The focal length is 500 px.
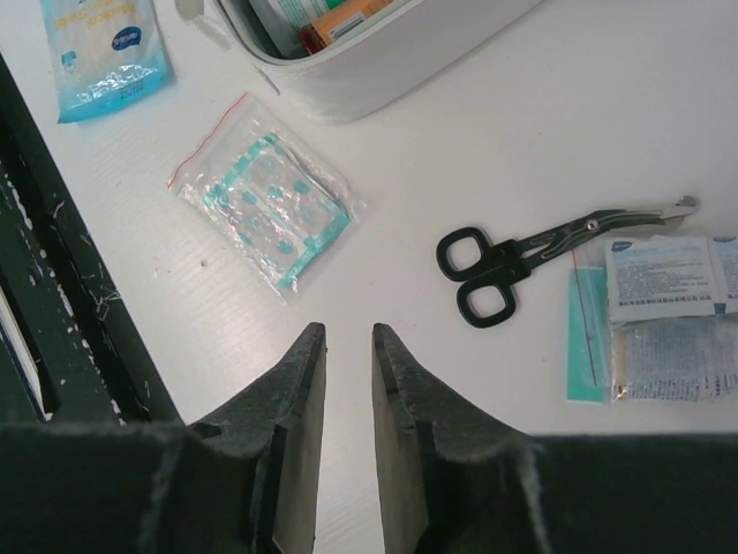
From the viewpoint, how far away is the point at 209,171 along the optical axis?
34.6 centimetres

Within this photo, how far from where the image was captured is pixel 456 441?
6.9 centimetres

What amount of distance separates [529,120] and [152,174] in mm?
265

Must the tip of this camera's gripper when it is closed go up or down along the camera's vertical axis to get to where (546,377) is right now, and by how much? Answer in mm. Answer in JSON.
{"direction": "down", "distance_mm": 42}

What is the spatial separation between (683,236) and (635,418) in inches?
4.22

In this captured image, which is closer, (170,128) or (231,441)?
(231,441)

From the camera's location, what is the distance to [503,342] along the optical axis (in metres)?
0.30

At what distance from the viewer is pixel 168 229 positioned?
354 mm

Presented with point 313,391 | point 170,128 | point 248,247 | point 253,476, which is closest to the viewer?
point 253,476

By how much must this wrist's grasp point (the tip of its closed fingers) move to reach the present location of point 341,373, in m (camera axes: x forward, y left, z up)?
(0.170, 0.011, -0.045)

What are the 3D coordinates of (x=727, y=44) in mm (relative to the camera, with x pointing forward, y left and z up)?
(291, -208, 135)

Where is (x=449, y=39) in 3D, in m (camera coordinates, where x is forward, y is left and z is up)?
(0.290, -0.047, 0.138)

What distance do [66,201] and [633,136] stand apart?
1.331ft

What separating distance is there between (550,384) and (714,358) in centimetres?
8.3

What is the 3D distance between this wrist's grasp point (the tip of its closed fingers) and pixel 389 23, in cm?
17.4

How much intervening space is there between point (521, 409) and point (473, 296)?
0.238ft

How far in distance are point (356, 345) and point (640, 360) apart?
0.16 metres

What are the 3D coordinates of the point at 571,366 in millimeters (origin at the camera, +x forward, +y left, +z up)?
(290, -117, -52)

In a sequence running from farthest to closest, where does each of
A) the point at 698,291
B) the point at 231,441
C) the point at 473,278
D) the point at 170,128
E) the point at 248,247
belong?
the point at 170,128
the point at 248,247
the point at 473,278
the point at 698,291
the point at 231,441

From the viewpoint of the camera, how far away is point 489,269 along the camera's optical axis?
0.30m

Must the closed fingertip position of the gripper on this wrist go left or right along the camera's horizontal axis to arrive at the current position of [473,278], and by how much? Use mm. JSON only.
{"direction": "right", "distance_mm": 70}

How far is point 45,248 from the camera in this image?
37.5 cm

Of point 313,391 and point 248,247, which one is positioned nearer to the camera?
point 313,391

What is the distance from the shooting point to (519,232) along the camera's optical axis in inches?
12.01

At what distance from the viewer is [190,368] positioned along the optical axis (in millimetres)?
343

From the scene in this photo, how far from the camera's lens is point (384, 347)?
12.1cm
